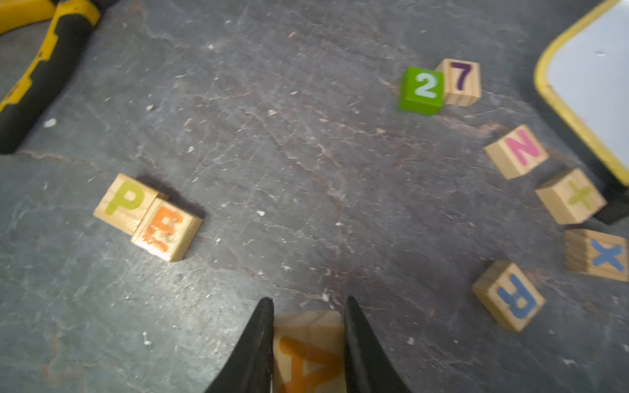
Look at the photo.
The photo places pixel 257,101 at a depth of 18.0 cm.
The photo places pixel 352,83 at a depth of 18.8 cm.
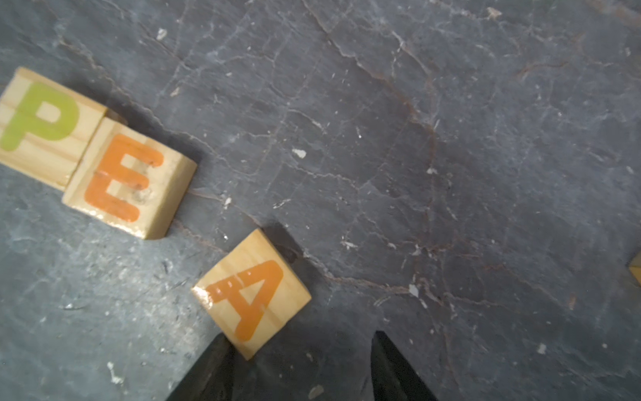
The photo places pixel 420,18 at a depth of 12.3 cm.
The photo places the block at 252,294 at a depth of 8.7 cm.
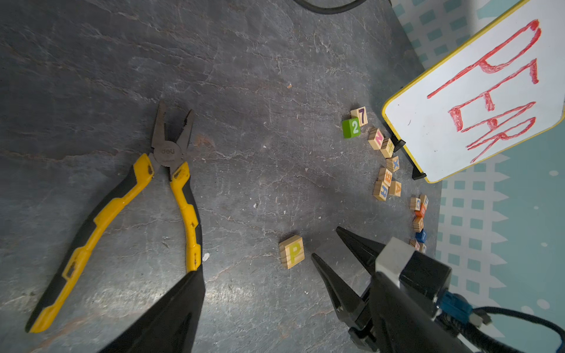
The photo places the block at 396,188 at a depth of 44.4 cm.
The photo places the whiteboard at 434,122 at a depth of 40.5 cm.
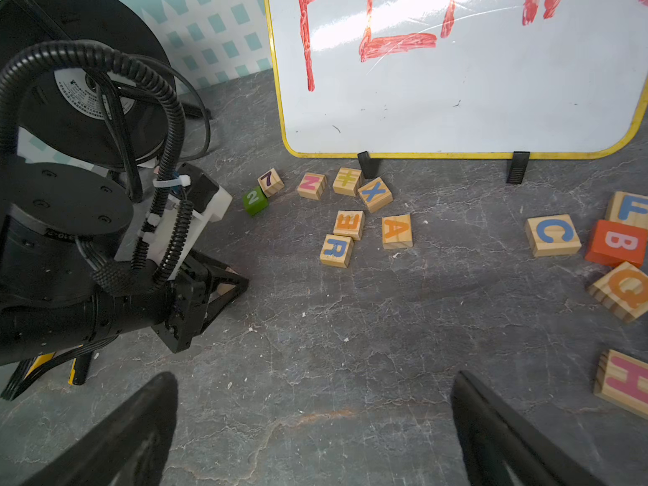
The photo places pixel 509,221 at a depth of 27.5 cm.
The photo places the block at 396,230 at a depth of 29.4 cm.
